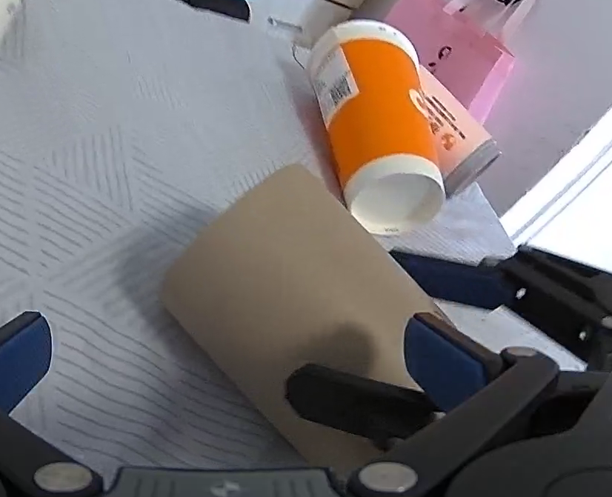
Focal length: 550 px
Input: Give me the direct distance from point (377, 163) to point (93, 393).
a. 0.20 metres b. 0.12 metres
Output: a.
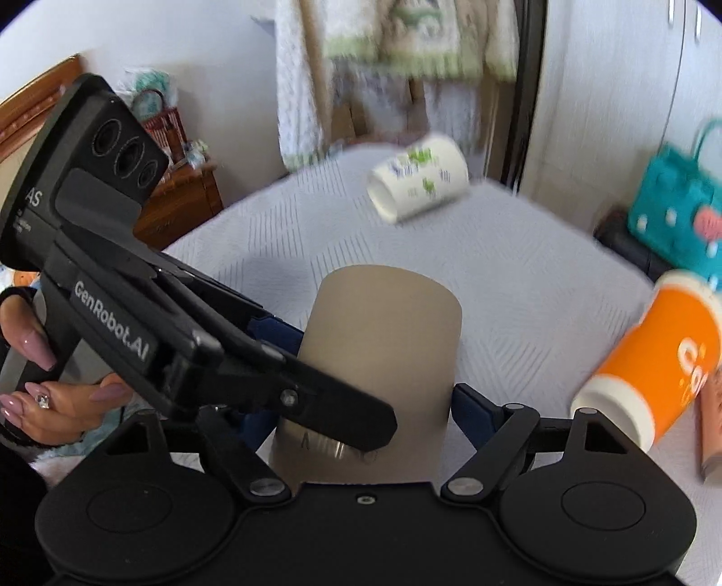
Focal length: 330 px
Input: Give me the direct distance from point (380, 196) to point (512, 55).
a. 0.99 metres b. 1.41 metres c. 0.70 metres d. 0.49 metres
Output: c.
